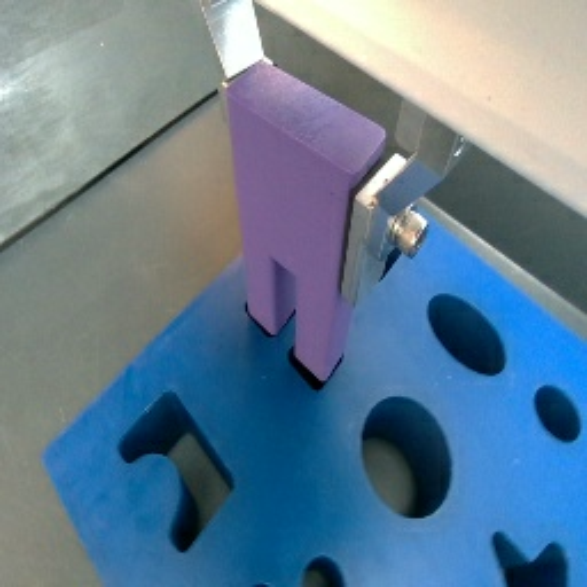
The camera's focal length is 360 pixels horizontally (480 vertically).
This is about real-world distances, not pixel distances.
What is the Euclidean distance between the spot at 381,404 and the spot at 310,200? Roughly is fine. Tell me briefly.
About 10cm, straight-line.

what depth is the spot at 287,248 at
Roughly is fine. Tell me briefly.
About 14cm from the camera.

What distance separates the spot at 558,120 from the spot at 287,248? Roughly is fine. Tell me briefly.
approx 9cm

